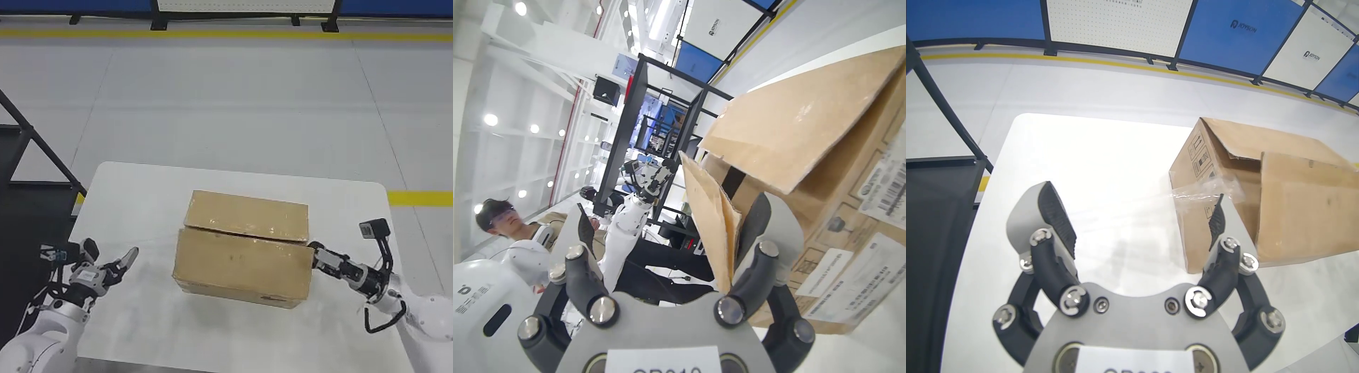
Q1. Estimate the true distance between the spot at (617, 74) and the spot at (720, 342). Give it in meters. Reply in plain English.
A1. The vector from the spot at (617, 74) to the spot at (720, 342) has a length of 4.27 meters.

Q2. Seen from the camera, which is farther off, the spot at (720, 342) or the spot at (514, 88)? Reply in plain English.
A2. Comparing the spot at (514, 88) and the spot at (720, 342), the more distant object is the spot at (514, 88).

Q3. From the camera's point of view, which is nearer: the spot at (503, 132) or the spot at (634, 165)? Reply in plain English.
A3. In the depth comparison of the spot at (503, 132) and the spot at (634, 165), the closer one is the spot at (634, 165).

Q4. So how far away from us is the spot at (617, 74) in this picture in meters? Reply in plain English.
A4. Relative to the camera, the spot at (617, 74) sits at a depth of 3.40 meters.

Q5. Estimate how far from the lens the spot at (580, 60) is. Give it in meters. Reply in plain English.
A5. The spot at (580, 60) lies at roughly 3.37 meters from the camera.

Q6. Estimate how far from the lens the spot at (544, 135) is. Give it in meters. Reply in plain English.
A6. Seen from the camera, the spot at (544, 135) lies at a depth of 5.06 meters.

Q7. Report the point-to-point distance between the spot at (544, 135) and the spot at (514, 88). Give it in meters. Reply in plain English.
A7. The estimated distance from the spot at (514, 88) to the spot at (544, 135) is 1.58 meters.

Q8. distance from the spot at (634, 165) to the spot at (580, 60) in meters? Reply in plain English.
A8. A straight line from the spot at (634, 165) to the spot at (580, 60) would be 4.23 meters long.

